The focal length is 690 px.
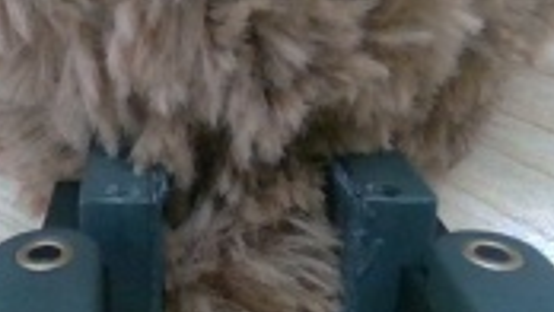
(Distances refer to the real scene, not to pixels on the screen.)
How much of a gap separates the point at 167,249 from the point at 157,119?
0.015 metres

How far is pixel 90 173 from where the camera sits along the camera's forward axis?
0.074 metres

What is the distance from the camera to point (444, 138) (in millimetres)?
98

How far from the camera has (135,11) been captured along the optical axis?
0.069m

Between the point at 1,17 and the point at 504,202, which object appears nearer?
the point at 1,17

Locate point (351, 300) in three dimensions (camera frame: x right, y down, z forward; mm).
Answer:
(8, 15, 78)

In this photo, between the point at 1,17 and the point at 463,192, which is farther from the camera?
the point at 463,192

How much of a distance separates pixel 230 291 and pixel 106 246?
17 mm

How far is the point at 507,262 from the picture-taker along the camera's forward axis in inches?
2.87

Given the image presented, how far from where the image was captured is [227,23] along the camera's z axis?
0.231ft

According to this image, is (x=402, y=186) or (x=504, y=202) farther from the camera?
(x=504, y=202)

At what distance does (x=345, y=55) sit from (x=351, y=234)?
19 millimetres

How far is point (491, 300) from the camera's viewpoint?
2.58 inches

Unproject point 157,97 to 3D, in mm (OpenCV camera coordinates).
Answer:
(-13, -6, 72)

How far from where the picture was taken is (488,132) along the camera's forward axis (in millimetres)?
128

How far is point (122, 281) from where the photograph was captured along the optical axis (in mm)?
73

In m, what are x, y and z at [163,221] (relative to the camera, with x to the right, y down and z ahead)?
(-0.013, 0.007, 0.076)

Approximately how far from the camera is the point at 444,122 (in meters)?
0.095

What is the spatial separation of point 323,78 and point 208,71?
0.040 ft

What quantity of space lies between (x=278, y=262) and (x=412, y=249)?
0.049 feet
